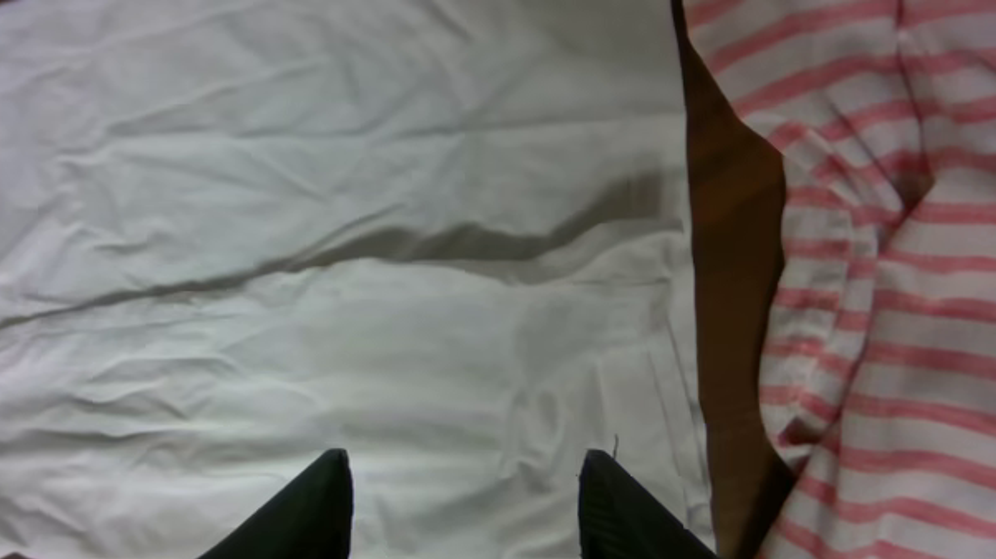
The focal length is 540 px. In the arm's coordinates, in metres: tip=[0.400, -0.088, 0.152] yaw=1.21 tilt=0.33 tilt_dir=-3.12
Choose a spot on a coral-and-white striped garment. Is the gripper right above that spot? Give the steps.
Coral-and-white striped garment: at (885, 248)
Where the gripper would land: (512, 328)
Offset right in the image ≈ 0.148 m
Offset up in the image ≈ 0.040 m
Image right, in the arm's axes = (cos(yaw), sin(yaw)) = (cos(1.21), sin(1.21)) = (0.353, 0.936)
Image up, in the arm's axes = (-sin(yaw), cos(yaw)) = (-0.936, 0.353)
Move = offset right × image right + offset up × image up = 0.148 × (0.353, 0.936) + 0.040 × (-0.936, 0.353) = (0.015, 0.153) m
New position = tip + move = (0.400, -0.088) + (0.015, 0.153) = (0.415, 0.065) m
Length of the move = √(0.015² + 0.153²) = 0.154 m
Lined up (within 0.02 m)? 0.154 ≥ 0.02, so no
